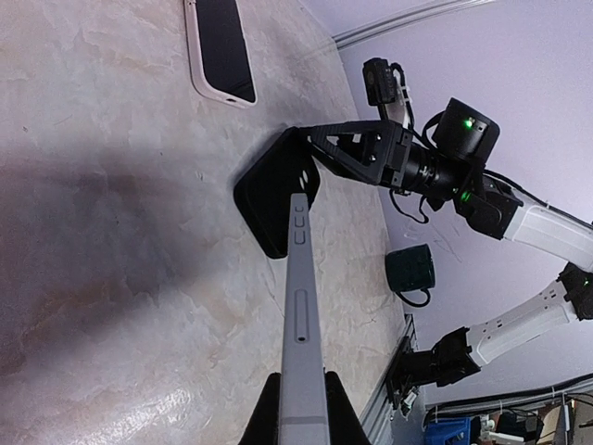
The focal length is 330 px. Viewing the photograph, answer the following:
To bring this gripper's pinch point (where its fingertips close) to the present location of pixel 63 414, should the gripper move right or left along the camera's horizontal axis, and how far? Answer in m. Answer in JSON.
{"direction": "left", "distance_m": 0.103}

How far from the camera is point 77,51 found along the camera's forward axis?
0.460ft

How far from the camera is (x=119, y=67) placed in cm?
16.8

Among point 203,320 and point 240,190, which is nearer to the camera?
point 203,320

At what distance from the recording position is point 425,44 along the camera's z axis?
70.8 centimetres

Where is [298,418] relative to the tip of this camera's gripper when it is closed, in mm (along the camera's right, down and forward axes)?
(-1, -9, -33)

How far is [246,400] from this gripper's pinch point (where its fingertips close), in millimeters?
139

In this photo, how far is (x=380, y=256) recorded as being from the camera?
0.60m

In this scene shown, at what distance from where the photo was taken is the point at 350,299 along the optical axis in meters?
0.42

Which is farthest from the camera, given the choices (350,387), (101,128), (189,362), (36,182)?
(350,387)

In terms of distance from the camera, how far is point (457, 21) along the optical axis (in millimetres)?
663

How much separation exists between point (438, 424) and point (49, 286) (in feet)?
2.97

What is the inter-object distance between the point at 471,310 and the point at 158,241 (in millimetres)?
737

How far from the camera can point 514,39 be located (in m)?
0.60

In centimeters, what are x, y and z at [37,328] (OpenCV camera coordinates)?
(-11.0, 4.5, 10.3)

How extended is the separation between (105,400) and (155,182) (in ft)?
0.41

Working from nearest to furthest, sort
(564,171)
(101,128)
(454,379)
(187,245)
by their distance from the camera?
1. (101,128)
2. (187,245)
3. (454,379)
4. (564,171)

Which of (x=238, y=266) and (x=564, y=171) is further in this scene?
(x=564, y=171)

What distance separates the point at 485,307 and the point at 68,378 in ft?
2.61

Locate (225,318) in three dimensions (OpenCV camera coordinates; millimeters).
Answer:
(-48, 64, 211)

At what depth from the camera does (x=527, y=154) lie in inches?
24.22

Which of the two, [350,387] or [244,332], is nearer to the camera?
[244,332]

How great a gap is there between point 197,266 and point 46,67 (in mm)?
151

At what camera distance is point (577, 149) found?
55.3 centimetres

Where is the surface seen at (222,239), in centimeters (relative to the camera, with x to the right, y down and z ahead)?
(-5.3, 1.2, 22.8)

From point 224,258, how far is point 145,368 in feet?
0.32

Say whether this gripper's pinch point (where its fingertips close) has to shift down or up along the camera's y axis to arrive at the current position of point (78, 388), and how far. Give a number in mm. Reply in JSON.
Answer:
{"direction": "down", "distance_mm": 24}
